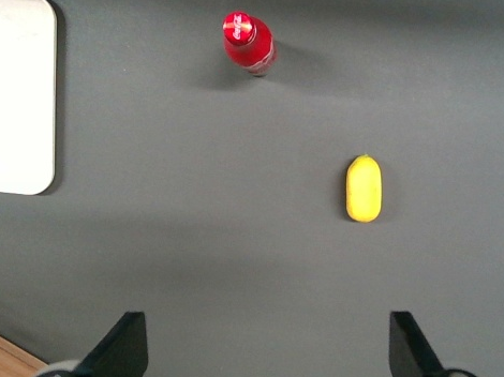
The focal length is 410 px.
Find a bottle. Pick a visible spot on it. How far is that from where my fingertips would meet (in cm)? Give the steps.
Where the fingertips would meet: at (263, 320), depth ≈ 15.5 cm
Bottle: at (249, 43), depth ≈ 38.6 cm
Forward = object depth - fingertip depth = 38.6 - 15.5 = 23.1 cm
Right of the fingertips ≈ -2.7 cm
Down from the fingertips ≈ -18.0 cm
Distance = sqrt(forward^2 + right^2 + down^2) = sqrt(23.1^2 + (-2.7)^2 + (-18.0)^2) = 29.4 cm
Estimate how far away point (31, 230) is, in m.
0.577
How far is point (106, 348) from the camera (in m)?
0.115
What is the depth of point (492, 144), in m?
0.557
